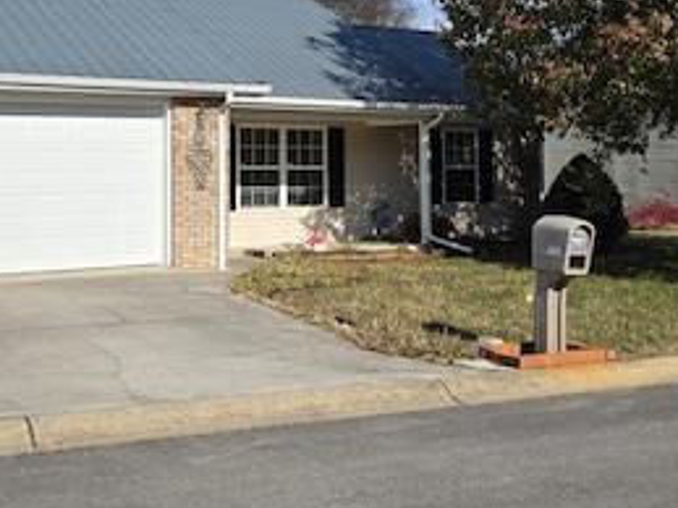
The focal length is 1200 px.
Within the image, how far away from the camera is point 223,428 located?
26.8 ft

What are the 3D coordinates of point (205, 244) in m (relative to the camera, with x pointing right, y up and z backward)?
(-1.84, 0.15, -16.92)

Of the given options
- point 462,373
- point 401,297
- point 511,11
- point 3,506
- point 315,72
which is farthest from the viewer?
point 315,72

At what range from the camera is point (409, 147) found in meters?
22.0

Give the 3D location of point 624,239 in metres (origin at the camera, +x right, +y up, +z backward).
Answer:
(5.59, 0.28, -23.29)

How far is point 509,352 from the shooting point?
9867 mm

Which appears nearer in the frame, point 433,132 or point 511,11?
point 511,11

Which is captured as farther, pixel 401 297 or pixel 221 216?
pixel 221 216

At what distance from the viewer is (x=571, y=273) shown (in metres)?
9.47

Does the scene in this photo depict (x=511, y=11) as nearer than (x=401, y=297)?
No

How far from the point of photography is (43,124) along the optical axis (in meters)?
16.1

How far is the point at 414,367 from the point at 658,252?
42.7 feet

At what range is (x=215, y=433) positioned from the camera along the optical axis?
26.3 ft

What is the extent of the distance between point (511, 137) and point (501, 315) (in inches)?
432

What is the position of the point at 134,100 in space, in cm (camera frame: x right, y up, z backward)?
(-280, 213, -1664)

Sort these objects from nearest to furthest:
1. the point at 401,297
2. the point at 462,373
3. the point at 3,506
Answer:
the point at 3,506
the point at 462,373
the point at 401,297

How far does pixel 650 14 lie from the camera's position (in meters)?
14.2

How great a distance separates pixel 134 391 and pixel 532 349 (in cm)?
328

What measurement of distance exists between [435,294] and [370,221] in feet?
23.8

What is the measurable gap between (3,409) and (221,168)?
9266 mm

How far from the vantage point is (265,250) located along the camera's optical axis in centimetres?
1975

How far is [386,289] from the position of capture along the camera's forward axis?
14741 mm

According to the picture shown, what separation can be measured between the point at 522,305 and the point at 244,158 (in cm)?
799
